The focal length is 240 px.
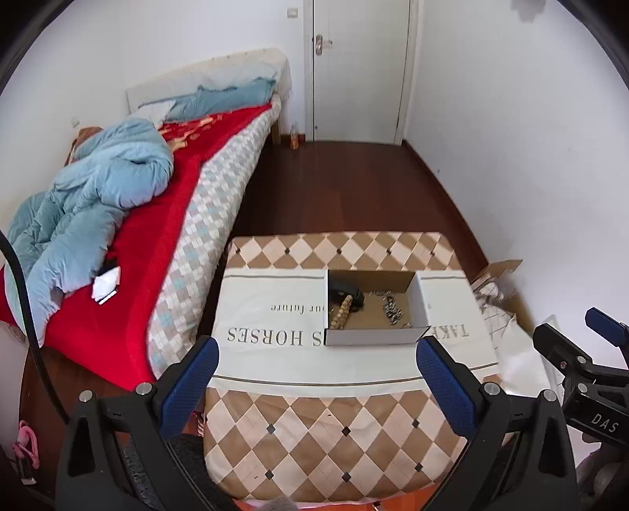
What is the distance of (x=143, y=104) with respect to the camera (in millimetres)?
1431

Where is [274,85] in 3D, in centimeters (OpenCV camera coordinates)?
(-32.4, -143.6, 149.6)

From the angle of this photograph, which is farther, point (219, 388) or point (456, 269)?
point (456, 269)

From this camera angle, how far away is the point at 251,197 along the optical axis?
4.800ft

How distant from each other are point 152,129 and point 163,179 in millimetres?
528

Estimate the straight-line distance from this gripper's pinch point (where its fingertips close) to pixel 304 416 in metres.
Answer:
0.293

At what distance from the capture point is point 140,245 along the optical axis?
50.5cm

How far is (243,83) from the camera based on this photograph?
1.471m

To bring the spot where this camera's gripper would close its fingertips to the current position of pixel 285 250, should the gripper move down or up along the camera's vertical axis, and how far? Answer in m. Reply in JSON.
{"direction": "up", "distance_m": 0.073}

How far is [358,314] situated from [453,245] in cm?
105.9

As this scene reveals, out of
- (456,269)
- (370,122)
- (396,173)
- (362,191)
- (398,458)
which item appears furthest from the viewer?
(370,122)

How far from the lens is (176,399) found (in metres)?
0.067

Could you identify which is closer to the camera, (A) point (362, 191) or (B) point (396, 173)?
(A) point (362, 191)

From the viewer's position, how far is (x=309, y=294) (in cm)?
48.8

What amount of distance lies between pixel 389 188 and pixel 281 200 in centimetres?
73.7

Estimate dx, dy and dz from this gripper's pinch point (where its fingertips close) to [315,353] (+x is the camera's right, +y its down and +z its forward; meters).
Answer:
(0.000, 0.119, 0.279)

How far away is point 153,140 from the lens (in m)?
0.736

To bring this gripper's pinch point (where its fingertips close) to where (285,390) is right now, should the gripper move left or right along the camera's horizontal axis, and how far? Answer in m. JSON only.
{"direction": "left", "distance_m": 0.050}

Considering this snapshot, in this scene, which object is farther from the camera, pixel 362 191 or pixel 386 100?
pixel 386 100

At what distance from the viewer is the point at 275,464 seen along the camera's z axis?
0.282m

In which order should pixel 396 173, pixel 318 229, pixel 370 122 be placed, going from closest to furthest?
1. pixel 318 229
2. pixel 396 173
3. pixel 370 122

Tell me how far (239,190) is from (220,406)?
68.3 cm

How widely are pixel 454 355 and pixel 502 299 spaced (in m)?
0.600

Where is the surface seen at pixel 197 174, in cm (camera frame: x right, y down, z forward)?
(-40.9, -31.7, 71.8)

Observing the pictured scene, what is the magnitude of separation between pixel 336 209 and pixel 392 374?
113.1 cm

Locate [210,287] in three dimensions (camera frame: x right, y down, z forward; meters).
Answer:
(-0.264, 0.051, 0.561)

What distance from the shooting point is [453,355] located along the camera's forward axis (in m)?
0.395
